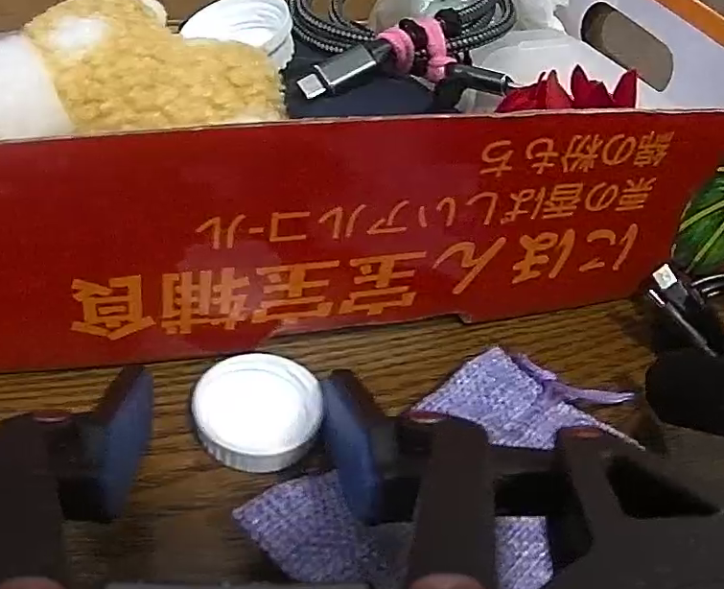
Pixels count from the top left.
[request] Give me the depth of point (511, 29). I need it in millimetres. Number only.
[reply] 273
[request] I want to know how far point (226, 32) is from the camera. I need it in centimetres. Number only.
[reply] 23.0
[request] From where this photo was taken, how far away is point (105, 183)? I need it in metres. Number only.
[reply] 0.133
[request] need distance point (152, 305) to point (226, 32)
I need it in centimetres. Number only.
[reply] 11.6
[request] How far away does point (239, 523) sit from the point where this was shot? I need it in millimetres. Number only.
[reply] 149
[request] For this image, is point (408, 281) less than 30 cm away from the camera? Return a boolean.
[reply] True
